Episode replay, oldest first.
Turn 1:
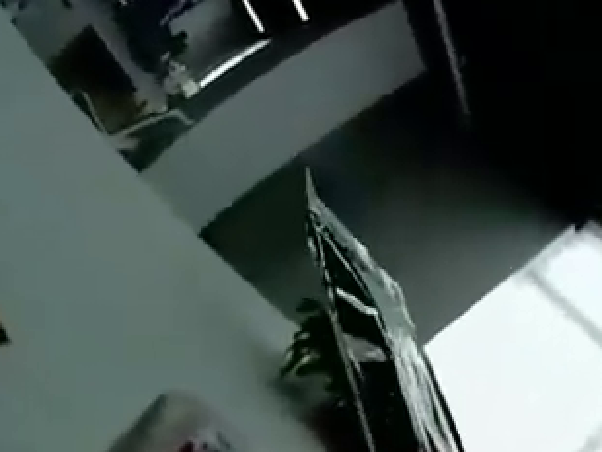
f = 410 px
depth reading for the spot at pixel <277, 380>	3.3 feet
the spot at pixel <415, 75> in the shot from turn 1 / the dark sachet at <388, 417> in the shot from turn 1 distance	11.5 feet
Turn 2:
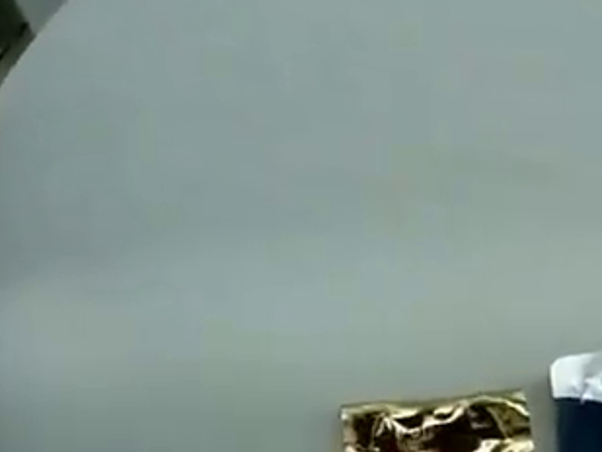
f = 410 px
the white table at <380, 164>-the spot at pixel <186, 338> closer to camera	the spot at pixel <186, 338>
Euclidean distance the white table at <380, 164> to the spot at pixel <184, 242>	0.3 feet
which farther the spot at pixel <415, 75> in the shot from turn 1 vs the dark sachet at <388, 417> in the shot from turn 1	the spot at pixel <415, 75> in the shot from turn 1
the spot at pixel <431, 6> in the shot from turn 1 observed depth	8.8 feet
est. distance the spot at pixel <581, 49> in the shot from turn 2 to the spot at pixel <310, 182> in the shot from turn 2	0.7 feet
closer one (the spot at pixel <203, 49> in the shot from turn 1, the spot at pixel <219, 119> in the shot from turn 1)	the spot at pixel <219, 119> in the shot from turn 1
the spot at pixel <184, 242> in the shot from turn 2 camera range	0.6 feet
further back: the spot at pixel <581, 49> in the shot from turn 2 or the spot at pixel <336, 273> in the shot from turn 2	the spot at pixel <581, 49> in the shot from turn 2
